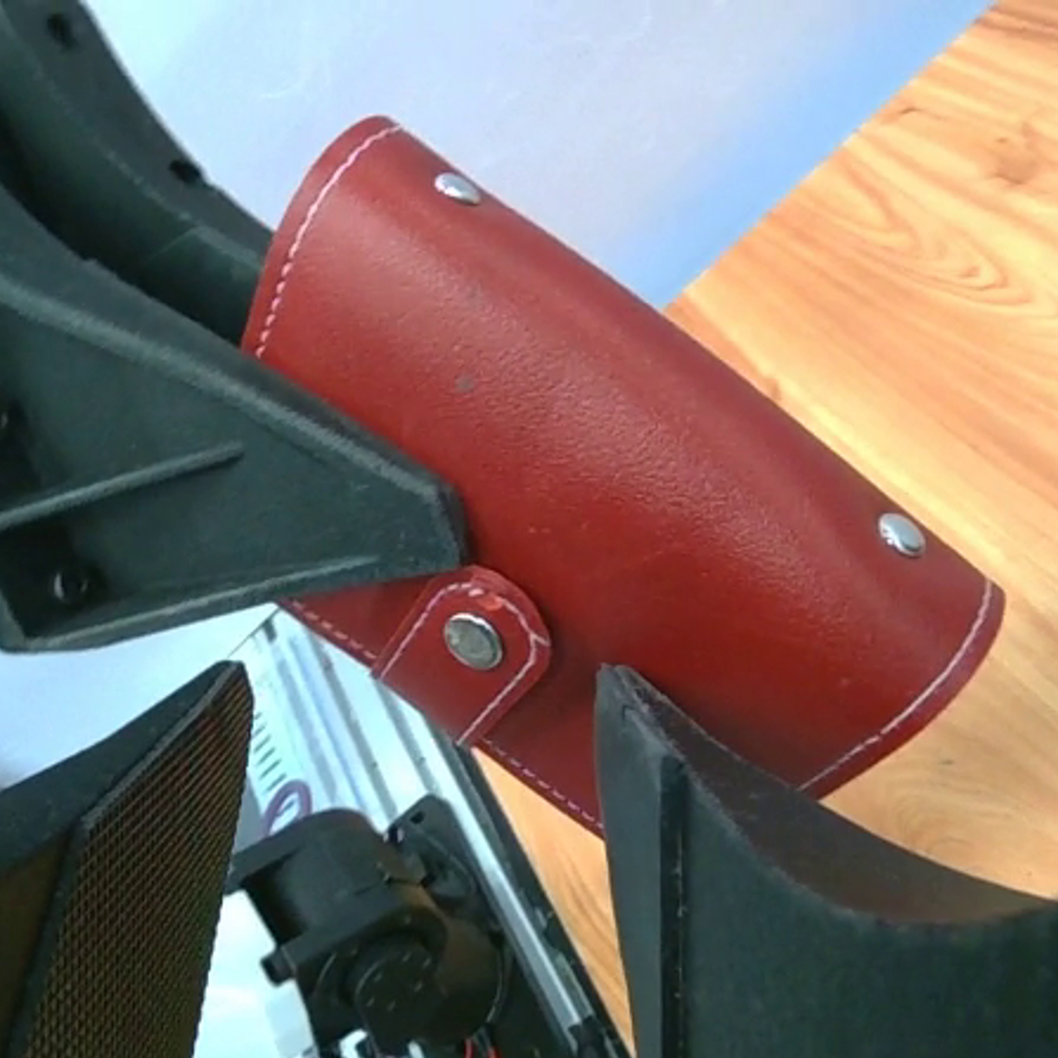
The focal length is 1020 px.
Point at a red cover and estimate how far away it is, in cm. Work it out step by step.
Location: (685, 557)
Opposite edges: (258, 293), (868, 766)
Apparent span = sqrt((868 - 258)**2 + (766 - 293)**2) = 772 px
Actual span ~ 10.2 cm
Depth = focal length * actual span / apparent span = 1020 * 10.2 / 772 = 13.5 cm
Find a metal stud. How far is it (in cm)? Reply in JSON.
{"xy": [469, 633], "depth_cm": 14.9}
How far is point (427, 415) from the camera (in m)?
0.137
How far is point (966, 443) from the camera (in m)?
0.484
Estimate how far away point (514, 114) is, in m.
0.561
